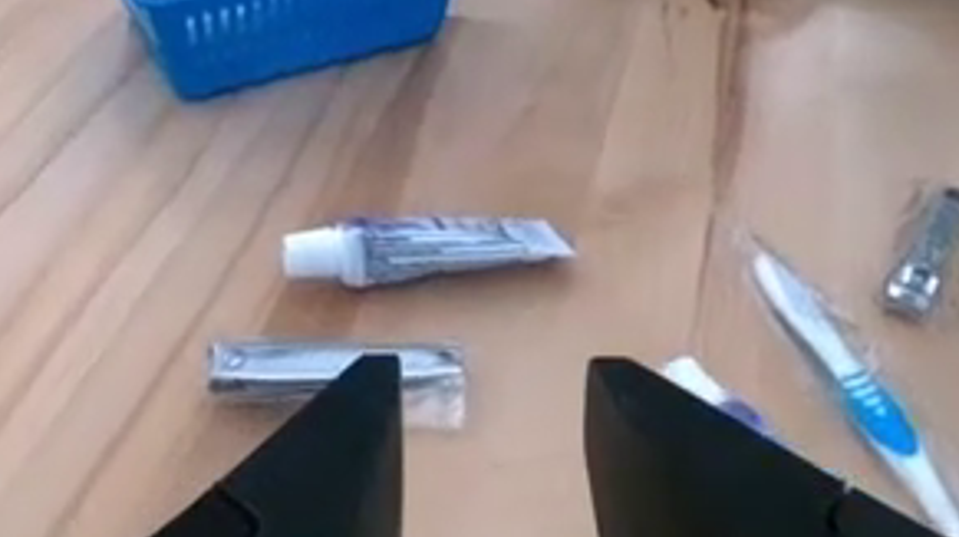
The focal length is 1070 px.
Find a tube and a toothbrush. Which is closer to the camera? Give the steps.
Tube: pixel (374, 252), depth ≈ 36.7 cm
Toothbrush: pixel (878, 416), depth ≈ 33.1 cm
Compare the depths: 33.1 < 36.7
Answer: toothbrush
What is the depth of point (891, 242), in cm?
40.0
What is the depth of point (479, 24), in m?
0.51
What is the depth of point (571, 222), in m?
0.41
